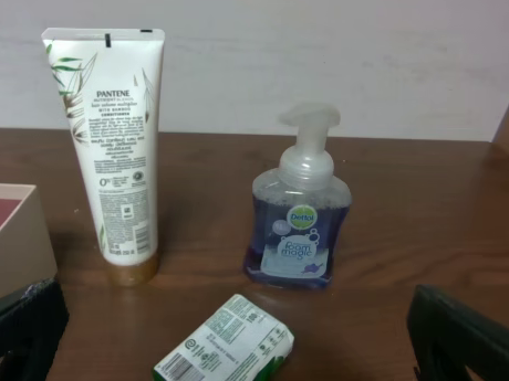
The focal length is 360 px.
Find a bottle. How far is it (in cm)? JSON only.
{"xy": [302, 197], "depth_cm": 27.2}
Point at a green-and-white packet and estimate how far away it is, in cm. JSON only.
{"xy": [236, 349], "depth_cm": 23.9}
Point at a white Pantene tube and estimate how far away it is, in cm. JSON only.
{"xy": [105, 60], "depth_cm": 23.3}
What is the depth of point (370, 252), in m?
0.375
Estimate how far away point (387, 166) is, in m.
0.554
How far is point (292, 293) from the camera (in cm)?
32.2
